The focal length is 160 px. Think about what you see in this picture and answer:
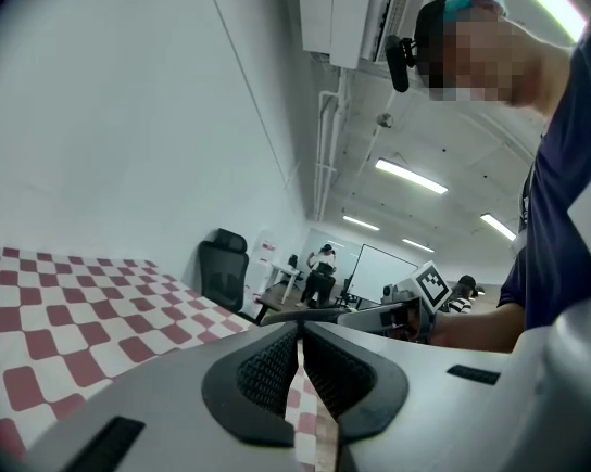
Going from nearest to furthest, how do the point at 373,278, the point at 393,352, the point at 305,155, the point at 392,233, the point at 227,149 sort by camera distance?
the point at 393,352
the point at 227,149
the point at 373,278
the point at 305,155
the point at 392,233

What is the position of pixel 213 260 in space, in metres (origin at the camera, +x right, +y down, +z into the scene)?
(-0.646, 0.195, 1.210)

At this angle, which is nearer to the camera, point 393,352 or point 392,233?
point 393,352

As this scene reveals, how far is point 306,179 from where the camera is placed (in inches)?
143.44

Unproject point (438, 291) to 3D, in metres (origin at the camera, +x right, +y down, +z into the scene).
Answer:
(0.213, 0.082, 0.191)

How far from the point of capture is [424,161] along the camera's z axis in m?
2.447

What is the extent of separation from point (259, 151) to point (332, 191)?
3971 mm

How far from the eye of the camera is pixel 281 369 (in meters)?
0.075

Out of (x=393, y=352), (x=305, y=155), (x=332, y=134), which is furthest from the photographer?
(x=305, y=155)

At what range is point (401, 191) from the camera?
3.726 m

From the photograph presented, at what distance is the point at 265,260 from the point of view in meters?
2.235

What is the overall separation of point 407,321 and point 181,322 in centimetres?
61.3

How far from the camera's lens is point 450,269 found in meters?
4.403

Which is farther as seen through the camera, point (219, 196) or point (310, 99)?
point (310, 99)

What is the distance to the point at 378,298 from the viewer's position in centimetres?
248.7

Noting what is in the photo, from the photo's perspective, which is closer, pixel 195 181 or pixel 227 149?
pixel 195 181

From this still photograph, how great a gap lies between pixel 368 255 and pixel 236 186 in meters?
2.282

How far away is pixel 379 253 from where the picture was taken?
261.8 centimetres

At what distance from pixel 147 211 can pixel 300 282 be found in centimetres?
480.6

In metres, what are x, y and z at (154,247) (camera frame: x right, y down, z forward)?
(-0.809, 0.066, 0.779)

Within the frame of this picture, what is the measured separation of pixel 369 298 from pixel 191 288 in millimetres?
2544

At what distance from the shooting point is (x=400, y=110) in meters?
1.807

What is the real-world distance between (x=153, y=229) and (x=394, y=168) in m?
2.769
